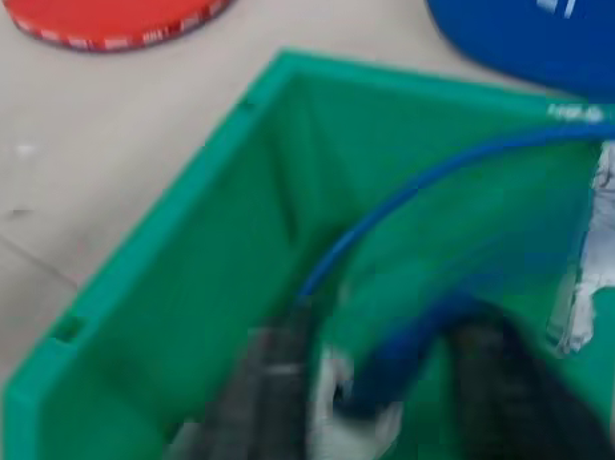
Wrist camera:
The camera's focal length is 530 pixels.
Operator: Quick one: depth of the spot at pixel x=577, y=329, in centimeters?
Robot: 12.3 cm
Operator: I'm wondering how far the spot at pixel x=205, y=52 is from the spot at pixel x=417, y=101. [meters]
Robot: 0.199 m
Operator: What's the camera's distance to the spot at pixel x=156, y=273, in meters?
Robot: 0.138 m
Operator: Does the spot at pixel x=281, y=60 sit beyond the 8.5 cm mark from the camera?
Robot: yes
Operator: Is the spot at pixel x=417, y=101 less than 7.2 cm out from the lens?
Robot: no
